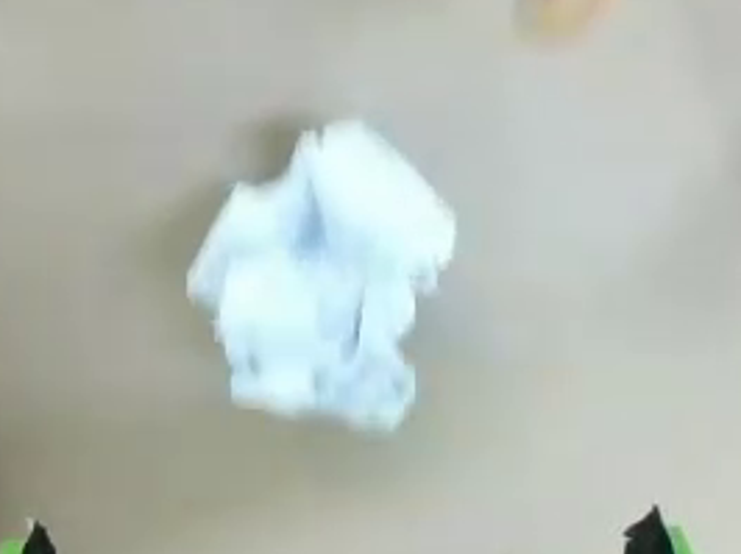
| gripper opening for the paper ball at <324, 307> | 4.5cm. |
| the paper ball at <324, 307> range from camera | 18.8cm. |
